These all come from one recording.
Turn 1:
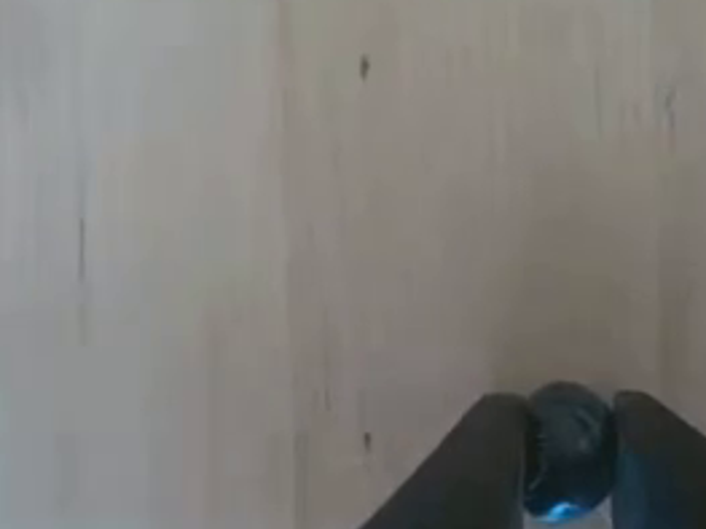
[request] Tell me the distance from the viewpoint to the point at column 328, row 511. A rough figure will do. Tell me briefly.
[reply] 12 cm from the camera.
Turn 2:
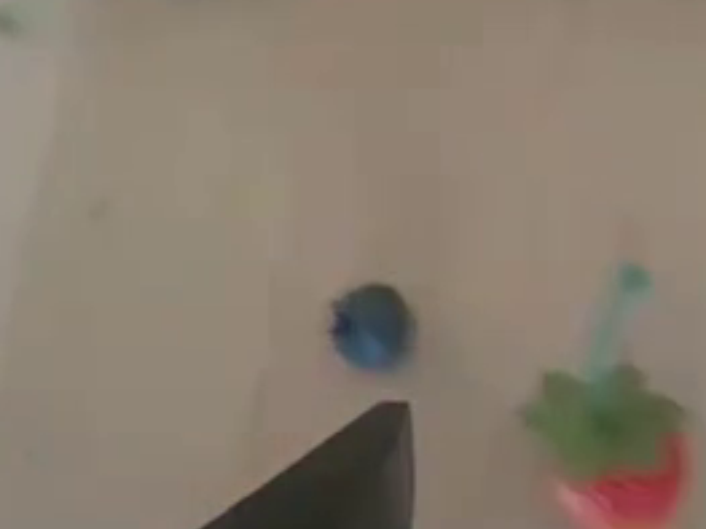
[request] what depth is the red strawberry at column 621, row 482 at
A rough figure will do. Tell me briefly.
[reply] It's roughly 14 cm from the lens.
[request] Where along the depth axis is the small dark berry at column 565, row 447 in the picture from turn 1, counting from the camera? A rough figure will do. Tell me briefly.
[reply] Approximately 10 cm.
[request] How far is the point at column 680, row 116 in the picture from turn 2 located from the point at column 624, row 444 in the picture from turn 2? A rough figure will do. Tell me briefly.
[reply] It's about 7 cm.
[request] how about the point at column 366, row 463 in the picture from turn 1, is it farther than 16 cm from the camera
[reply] nope
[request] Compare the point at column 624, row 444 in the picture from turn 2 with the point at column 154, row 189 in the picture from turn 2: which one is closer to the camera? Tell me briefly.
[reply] I'd say the point at column 624, row 444 in the picture from turn 2.
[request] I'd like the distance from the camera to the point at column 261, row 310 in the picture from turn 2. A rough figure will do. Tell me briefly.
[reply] 17 cm, roughly.
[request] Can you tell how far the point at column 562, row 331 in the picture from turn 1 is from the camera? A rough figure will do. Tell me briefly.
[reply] Looks like 11 cm.
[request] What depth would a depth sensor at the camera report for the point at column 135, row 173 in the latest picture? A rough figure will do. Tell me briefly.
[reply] Approximately 18 cm.
